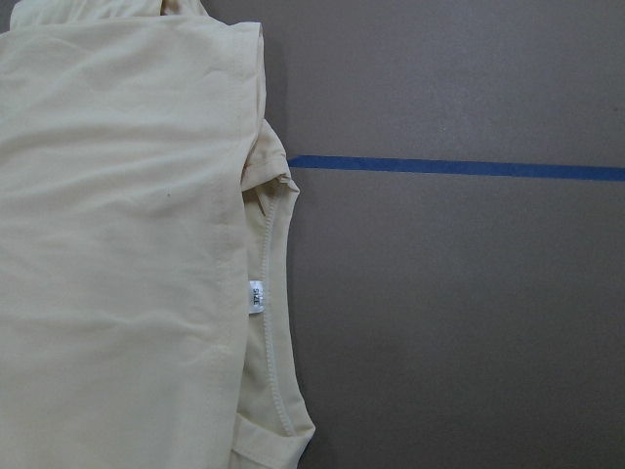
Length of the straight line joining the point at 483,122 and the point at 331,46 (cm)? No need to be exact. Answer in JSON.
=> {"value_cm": 13}
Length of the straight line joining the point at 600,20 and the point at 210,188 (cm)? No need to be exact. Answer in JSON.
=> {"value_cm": 32}
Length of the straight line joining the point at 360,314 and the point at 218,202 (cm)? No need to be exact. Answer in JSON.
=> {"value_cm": 12}
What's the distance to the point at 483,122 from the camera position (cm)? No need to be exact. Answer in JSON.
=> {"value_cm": 32}
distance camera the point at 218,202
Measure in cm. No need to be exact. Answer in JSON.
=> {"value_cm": 29}
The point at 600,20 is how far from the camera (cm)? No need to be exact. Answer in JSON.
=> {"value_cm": 34}
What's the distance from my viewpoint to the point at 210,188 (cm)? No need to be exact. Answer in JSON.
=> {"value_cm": 29}
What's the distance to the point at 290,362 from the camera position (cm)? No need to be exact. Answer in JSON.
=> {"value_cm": 27}
